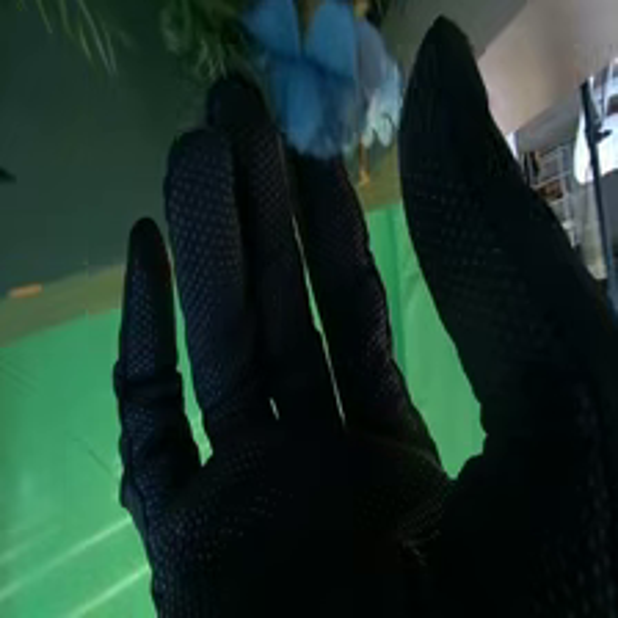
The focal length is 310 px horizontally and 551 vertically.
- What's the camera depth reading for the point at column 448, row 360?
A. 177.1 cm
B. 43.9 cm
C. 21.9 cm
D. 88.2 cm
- D. 88.2 cm
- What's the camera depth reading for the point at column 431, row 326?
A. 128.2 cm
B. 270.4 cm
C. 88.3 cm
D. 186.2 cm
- C. 88.3 cm
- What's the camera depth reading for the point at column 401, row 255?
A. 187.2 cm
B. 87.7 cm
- B. 87.7 cm
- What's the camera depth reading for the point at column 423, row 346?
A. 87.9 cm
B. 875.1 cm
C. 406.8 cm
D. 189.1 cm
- A. 87.9 cm
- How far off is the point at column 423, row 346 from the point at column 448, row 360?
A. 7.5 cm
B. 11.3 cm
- A. 7.5 cm
